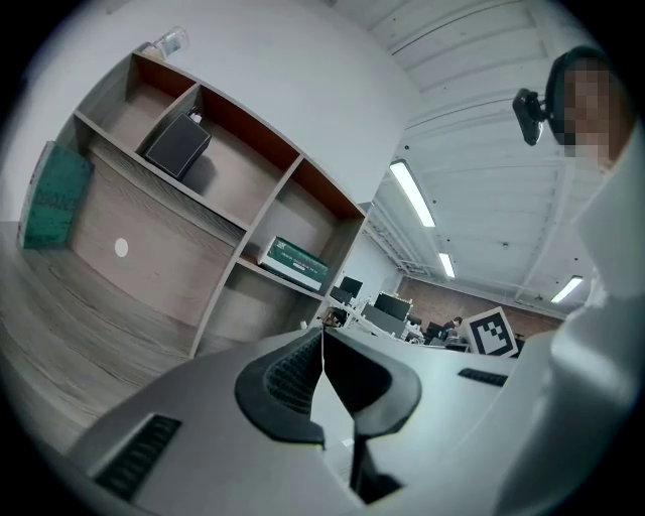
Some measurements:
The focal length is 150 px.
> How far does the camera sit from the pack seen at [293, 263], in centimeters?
34.1 cm
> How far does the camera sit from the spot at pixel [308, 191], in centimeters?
47.0 cm
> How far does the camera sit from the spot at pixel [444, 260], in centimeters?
271.1 cm
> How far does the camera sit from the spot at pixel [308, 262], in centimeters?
36.0 cm
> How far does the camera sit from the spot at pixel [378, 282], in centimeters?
462.9 cm
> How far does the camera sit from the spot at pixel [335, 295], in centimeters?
323.8 cm
